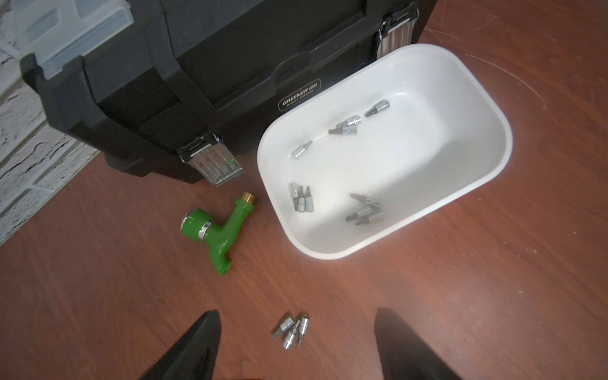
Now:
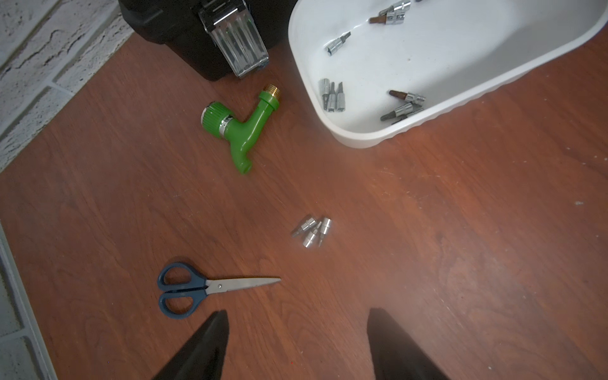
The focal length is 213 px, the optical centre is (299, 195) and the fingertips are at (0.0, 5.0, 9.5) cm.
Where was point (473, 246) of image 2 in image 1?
[439, 338]
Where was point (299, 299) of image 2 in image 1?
out of view
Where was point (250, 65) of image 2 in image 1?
[226, 175]
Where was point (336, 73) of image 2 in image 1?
[303, 175]
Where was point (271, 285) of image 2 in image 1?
out of view
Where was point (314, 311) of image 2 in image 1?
out of view
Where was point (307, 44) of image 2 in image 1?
[274, 160]
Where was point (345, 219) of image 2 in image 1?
[322, 316]
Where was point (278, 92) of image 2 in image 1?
[252, 198]
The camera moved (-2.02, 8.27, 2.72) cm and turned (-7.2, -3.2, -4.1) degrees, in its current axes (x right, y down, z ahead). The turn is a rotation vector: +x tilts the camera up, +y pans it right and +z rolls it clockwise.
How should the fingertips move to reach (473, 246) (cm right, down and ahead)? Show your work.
In image 1: (439, 338)
Lens distortion: small, but non-square pixels can throw off triangulation
Estimated depth: about 22.4 cm
Right of the camera: about 18.4 cm
Down from the camera: about 5.1 cm
Offset = (right, down, depth) - fingertips = (18.4, 5.1, 22.4) - (0.0, 5.0, 9.5) = (18.4, 0.1, 12.9) cm
Between the fingers? no
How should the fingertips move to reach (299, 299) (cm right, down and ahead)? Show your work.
In image 1: out of view, so can't triangulate
Estimated depth: about 25.8 cm
Right of the camera: about -0.1 cm
Down from the camera: about 11.8 cm
Offset = (right, down, depth) - fingertips = (-0.1, 11.8, 25.8) - (0.0, 5.0, 9.5) = (-0.1, 6.8, 16.3) cm
Between the fingers? no
